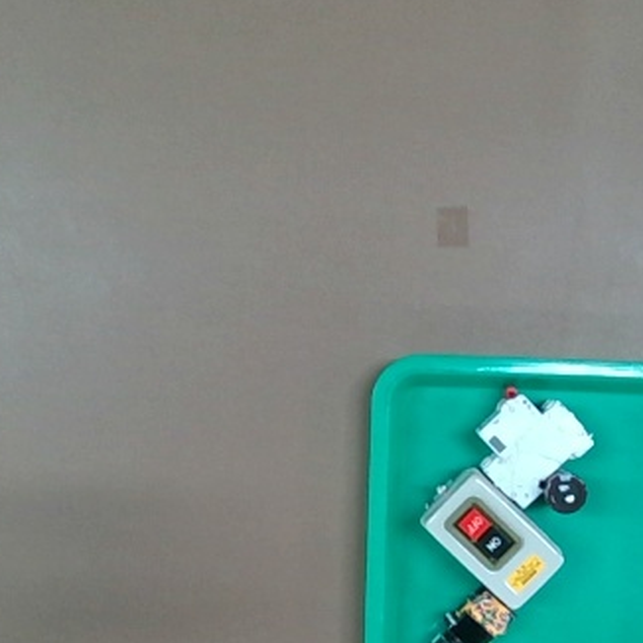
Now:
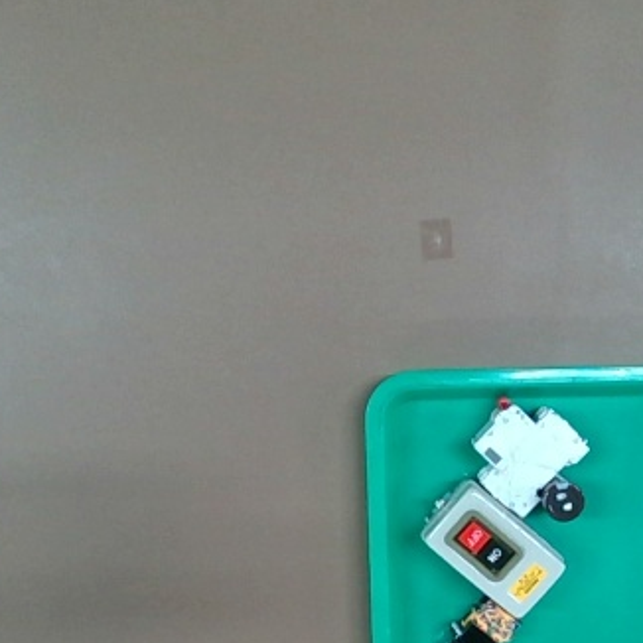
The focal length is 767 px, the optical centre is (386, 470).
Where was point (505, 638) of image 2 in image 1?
[500, 630]
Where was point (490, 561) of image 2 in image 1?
[488, 549]
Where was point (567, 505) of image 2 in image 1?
[569, 497]
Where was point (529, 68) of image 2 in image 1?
[554, 63]
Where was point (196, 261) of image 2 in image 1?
[212, 234]
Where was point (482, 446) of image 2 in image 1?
[487, 434]
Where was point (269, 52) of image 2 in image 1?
[298, 32]
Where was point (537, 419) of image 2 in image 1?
[543, 409]
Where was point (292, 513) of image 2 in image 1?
[293, 493]
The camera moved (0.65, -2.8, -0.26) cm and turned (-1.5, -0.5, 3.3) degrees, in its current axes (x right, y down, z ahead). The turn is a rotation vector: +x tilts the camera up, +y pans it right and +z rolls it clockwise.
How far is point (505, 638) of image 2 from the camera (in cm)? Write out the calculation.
Same point in image 1: (500, 630)
Lens distortion: small
Without the rotation = (500, 630) rotated by (1.5, 0.5, -3.3) degrees = (515, 602)
Parallax in y = 602 - 638 = -36 px
Pixels from centre = 602 - 470 = 132 px
Depth = (focal length · move down - pixels from centre · move ahead) / parallax = (767 · (-2.8) - 132 · (-0.26)) / (-36) = (-2147.6 - (-34.32)) / (-36) = -2113.28 / (-36) = 58.7 cm
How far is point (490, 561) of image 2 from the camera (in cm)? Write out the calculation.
Same point in image 1: (488, 549)
Lens distortion: small
Without the rotation = (488, 549) rotated by (1.5, 0.5, -3.3) degrees = (498, 523)
Parallax in y = 523 - 561 = -38 px
Pixels from centre = 523 - 470 = 53 px
Depth = (focal length · move down - pixels from centre · move ahead) / parallax = (767 · (-2.8) - 53 · (-0.26)) / (-38) = (-2147.6 - (-13.78)) / (-38) = -2133.82 / (-38) = 56.2 cm
